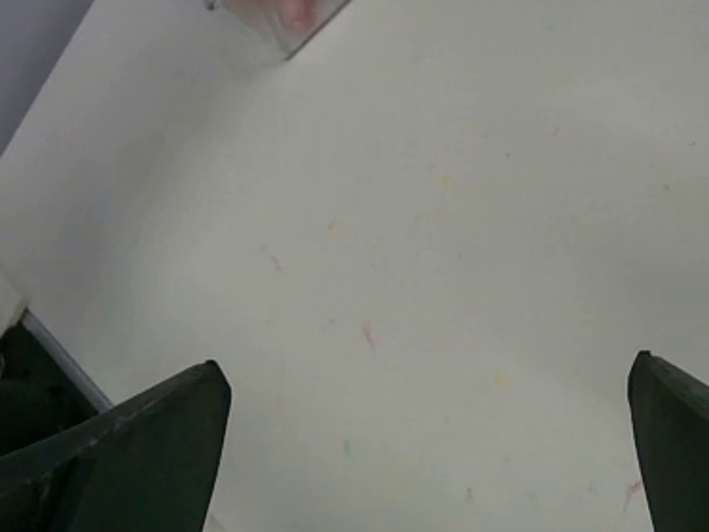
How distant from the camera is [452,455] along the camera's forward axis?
0.327m

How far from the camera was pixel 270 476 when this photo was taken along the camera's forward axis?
0.385 m

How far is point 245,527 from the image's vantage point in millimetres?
383

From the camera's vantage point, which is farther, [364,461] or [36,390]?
[36,390]

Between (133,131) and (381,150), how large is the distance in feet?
0.758

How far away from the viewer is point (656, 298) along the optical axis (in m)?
0.294

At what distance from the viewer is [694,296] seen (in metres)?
0.285

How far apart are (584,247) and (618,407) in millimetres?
73

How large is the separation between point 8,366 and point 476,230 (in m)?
0.364

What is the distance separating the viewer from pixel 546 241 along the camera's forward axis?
33.3cm

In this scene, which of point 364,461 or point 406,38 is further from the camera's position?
point 406,38

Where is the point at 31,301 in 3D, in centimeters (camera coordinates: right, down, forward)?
(-22.9, 2.6, 56.7)

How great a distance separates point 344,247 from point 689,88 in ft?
0.621

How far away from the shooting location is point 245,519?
385 millimetres

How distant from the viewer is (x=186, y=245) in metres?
0.485

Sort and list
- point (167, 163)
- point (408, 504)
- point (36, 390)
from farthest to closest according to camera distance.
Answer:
point (167, 163) > point (36, 390) > point (408, 504)

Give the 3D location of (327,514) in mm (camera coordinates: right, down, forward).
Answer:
(-13, 117, 357)

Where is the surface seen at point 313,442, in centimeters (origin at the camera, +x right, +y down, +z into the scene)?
(-2.0, 8.7, 37.5)

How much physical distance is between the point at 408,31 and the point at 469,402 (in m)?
0.221

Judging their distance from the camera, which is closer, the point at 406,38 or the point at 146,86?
the point at 406,38

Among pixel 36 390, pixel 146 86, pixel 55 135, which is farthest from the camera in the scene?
pixel 55 135

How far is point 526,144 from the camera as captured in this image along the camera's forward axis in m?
0.356

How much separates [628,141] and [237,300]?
0.766 ft
